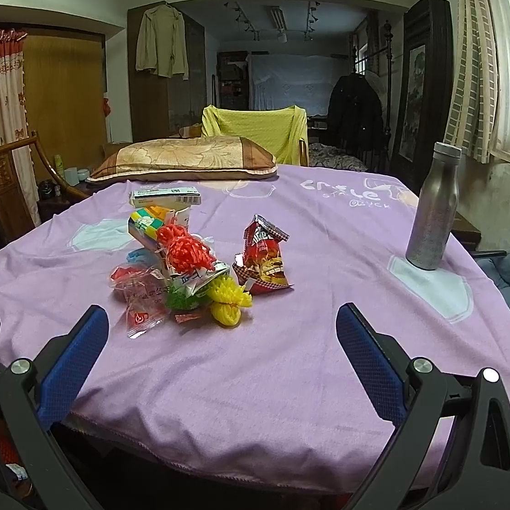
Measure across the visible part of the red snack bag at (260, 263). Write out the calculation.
Real size ≈ 10.7 cm
Endpoints: (258, 215), (262, 293)
Size in pixels = √((262 - 258)² + (293 - 215)²) = 78 px
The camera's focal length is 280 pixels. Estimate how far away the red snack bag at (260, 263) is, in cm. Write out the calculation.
Depth = focal length · real size / size in pixels = 280 · 10.7 / 78 = 38.4 cm
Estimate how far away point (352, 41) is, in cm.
358.7
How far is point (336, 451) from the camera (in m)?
0.15
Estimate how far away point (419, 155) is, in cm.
147.1
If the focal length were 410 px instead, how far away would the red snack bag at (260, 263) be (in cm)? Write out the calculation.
Depth = focal length · real size / size in pixels = 410 · 10.7 / 78 = 56.2 cm
